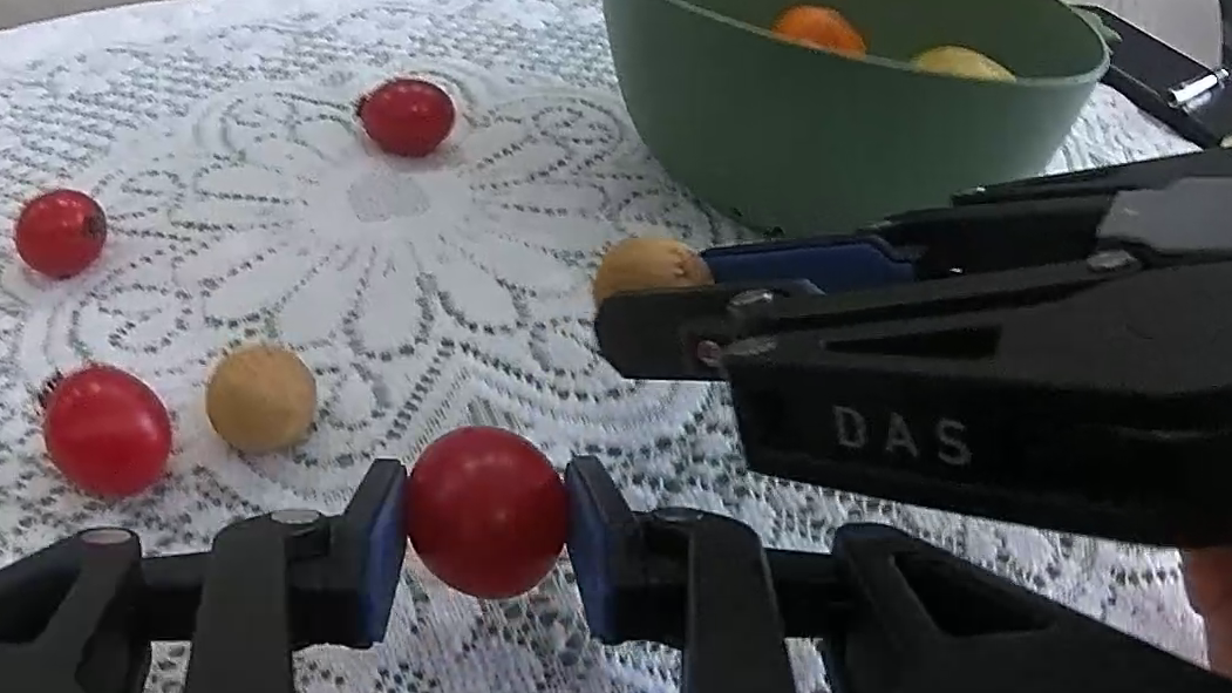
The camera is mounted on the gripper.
<question>Which of the small round red fruit at <408, 120> or the red cherry tomato at <487, 505> survives longer if the picture is cropped upward from its bottom?</question>
<answer>the small round red fruit</answer>
<question>Considering only the red cherry tomato at <487, 505> and the small round red fruit at <408, 120>, is the red cherry tomato at <487, 505> in the foreground or the background?</question>
<answer>the foreground</answer>
<question>If the small round red fruit at <408, 120> and the red cherry tomato at <487, 505> swapped places, would the small round red fruit at <408, 120> end up closer to the camera than it is now?</question>
<answer>yes</answer>
